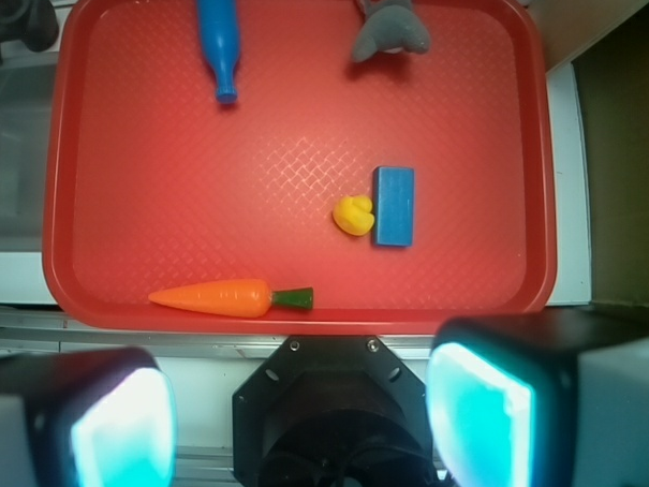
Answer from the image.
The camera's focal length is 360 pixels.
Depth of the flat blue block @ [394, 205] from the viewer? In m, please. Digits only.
0.274
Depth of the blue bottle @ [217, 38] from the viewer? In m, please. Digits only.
0.260
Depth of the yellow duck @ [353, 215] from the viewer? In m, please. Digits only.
0.264
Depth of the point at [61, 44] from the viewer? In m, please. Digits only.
0.265
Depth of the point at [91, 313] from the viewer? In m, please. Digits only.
0.252
